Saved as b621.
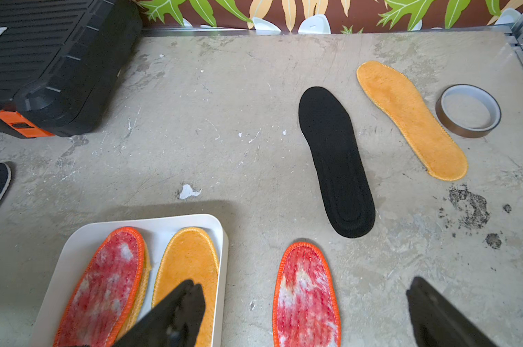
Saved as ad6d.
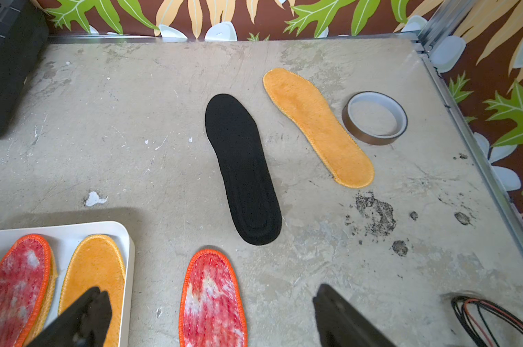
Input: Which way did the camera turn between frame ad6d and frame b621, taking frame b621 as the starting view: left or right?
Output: right
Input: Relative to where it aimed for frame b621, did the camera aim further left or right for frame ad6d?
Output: right
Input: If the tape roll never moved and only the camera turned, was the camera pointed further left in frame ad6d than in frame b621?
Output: no
